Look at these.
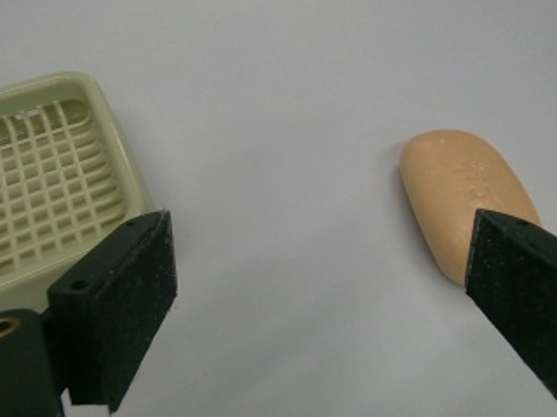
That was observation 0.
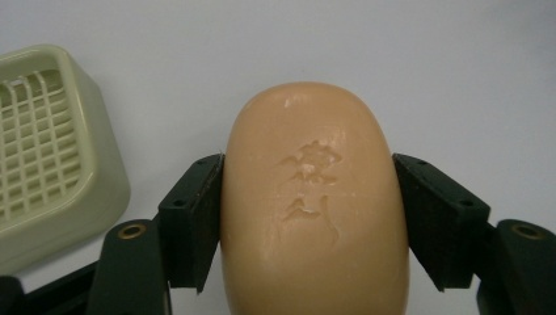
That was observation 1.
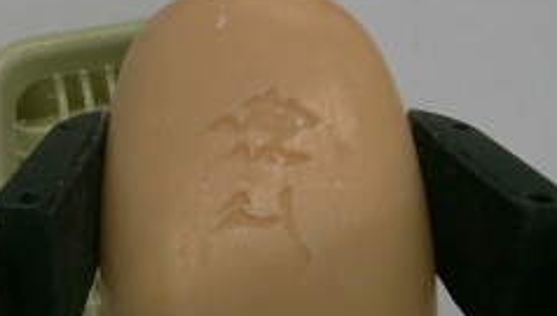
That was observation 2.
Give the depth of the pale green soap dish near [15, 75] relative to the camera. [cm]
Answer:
14.9
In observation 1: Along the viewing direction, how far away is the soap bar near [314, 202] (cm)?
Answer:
6.9
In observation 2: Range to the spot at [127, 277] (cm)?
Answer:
7.0
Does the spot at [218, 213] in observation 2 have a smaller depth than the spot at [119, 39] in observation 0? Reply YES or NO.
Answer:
YES
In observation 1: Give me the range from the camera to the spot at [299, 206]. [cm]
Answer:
6.9
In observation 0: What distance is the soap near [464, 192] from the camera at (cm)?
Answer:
17.6
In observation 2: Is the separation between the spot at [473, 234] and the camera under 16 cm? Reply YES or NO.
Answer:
YES
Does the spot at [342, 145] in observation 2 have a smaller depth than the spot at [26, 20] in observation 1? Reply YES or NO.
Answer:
YES
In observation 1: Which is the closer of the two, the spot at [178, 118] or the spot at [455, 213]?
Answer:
spot at [455, 213]
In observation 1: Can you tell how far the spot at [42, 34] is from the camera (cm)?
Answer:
22.8
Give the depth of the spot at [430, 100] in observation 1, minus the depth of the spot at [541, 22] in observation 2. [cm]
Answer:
-4.3
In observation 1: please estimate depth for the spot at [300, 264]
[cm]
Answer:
6.5
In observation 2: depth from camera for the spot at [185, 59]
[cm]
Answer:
7.8
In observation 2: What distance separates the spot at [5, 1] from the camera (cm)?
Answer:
19.4
